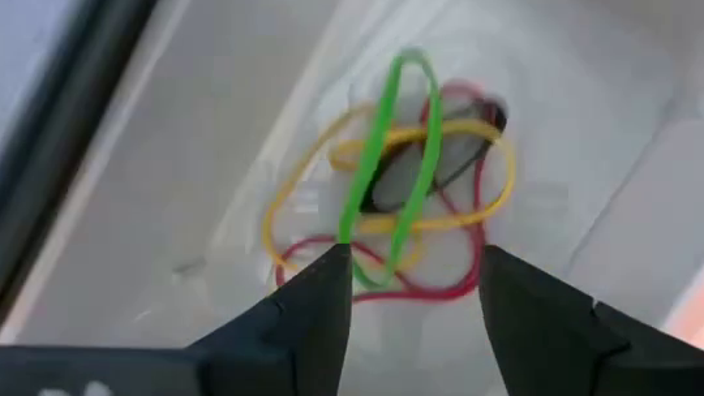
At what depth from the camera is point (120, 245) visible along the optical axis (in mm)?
177

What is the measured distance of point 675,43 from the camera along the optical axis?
0.145 m

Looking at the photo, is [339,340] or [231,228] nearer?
[339,340]

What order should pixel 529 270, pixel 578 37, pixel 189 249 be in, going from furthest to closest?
pixel 189 249
pixel 578 37
pixel 529 270

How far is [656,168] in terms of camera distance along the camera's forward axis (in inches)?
5.92

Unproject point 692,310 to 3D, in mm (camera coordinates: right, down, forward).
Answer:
(128, 43, 154)

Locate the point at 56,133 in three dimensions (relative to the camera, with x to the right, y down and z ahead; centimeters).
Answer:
(-11.9, -2.6, 17.1)

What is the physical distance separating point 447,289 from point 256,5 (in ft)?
0.428

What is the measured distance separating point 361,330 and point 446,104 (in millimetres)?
93

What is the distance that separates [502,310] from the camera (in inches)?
3.48

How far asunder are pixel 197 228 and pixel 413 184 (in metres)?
0.087

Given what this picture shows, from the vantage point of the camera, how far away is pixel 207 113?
164 mm

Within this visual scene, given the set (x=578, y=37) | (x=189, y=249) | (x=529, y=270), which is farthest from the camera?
(x=189, y=249)

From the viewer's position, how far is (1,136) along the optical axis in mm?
176

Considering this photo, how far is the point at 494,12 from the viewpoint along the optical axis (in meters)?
0.150

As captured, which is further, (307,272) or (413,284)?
(413,284)

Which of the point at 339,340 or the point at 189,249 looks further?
the point at 189,249

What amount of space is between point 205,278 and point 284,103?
77mm

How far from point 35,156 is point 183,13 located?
0.276 feet

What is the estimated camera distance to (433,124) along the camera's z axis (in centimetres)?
15.3

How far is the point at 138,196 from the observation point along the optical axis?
173 millimetres

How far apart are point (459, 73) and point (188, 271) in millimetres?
131

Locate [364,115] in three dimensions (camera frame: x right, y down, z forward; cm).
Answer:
(0.5, -3.1, 16.0)
